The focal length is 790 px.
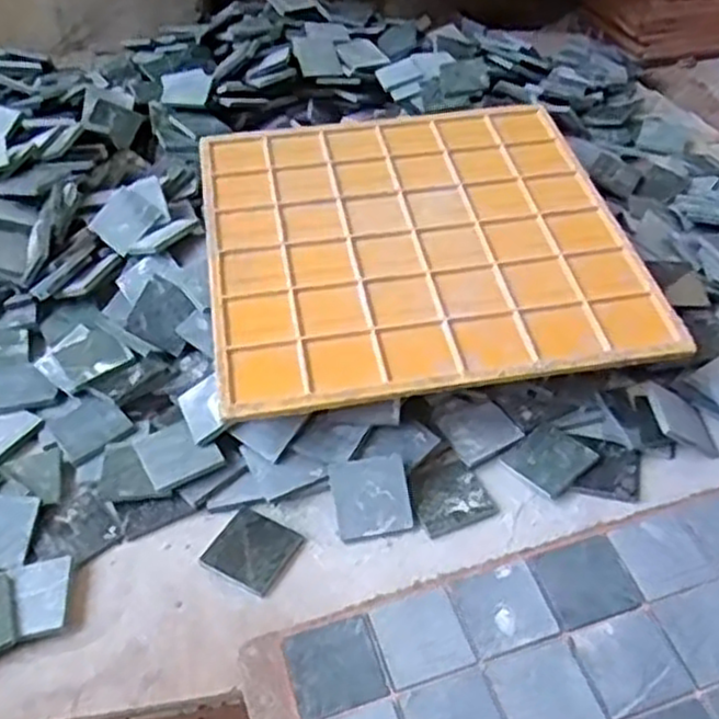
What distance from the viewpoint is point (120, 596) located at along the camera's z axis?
1.611ft

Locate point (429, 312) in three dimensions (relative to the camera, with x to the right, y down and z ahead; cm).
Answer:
(4.9, -3.3, 56.1)

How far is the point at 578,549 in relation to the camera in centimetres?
48.0

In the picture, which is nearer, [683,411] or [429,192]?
[683,411]

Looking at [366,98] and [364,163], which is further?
[366,98]

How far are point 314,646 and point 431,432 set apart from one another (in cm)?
16.7

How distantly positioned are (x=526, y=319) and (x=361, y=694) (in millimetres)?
272

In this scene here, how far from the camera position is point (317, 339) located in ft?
1.791

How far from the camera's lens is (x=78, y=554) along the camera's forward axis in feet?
1.668

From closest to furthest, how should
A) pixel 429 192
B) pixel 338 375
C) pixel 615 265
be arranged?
pixel 338 375 < pixel 615 265 < pixel 429 192

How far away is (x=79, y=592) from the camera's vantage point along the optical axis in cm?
49.0

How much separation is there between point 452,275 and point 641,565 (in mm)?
239

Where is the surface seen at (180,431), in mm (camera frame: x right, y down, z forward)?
(-124, 50, 551)

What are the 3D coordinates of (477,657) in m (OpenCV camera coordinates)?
(0.066, 0.165, 0.439)

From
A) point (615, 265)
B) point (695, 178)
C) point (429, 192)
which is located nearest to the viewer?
point (615, 265)

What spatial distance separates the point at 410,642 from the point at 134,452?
0.232 meters

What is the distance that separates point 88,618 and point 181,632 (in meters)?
0.060

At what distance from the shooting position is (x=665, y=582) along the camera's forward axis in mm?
464

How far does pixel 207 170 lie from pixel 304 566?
347 millimetres

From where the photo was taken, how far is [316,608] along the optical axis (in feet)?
1.576

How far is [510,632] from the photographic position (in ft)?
1.468

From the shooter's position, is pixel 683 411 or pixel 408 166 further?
pixel 408 166

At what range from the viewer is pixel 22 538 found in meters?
0.512
